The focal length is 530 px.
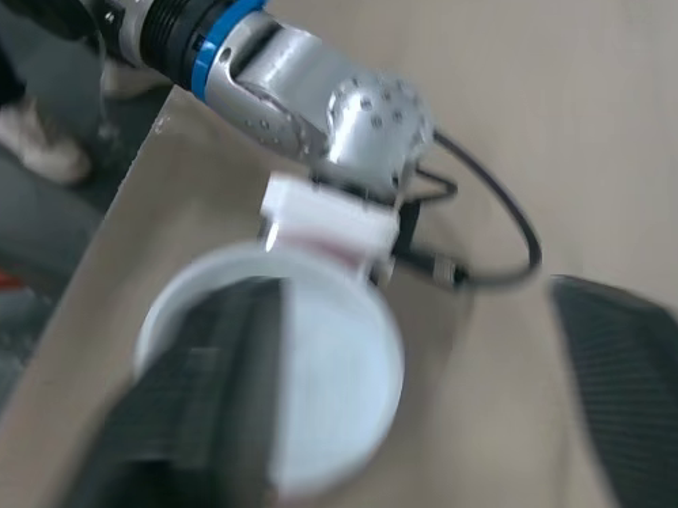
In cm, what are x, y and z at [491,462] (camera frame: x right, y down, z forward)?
(7.8, 10.7, 27.0)

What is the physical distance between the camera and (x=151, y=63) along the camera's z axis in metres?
0.279

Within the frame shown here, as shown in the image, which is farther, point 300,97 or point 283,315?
point 300,97

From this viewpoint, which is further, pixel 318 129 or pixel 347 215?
pixel 318 129

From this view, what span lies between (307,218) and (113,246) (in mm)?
166

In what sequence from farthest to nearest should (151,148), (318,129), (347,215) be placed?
(151,148)
(318,129)
(347,215)

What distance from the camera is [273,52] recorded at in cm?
26.0

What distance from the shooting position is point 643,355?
0.070 m

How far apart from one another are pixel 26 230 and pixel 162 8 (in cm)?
26.5

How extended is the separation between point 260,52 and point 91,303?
6.04 inches

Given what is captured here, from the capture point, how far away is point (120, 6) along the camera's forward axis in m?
0.264

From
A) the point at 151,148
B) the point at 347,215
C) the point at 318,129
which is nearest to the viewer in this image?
the point at 347,215

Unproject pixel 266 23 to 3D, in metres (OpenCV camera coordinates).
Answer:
(-0.036, -0.115, 0.264)

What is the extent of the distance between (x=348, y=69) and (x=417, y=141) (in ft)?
0.163

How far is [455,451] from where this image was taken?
27.0cm

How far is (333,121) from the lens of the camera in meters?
0.249

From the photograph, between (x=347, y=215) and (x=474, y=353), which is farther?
(x=474, y=353)

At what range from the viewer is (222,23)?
0.843ft

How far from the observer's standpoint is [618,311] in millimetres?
79

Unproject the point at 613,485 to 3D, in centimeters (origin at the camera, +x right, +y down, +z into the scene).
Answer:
(4.0, 3.4, 7.6)

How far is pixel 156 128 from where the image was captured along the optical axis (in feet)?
1.108

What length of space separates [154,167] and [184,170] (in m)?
0.018
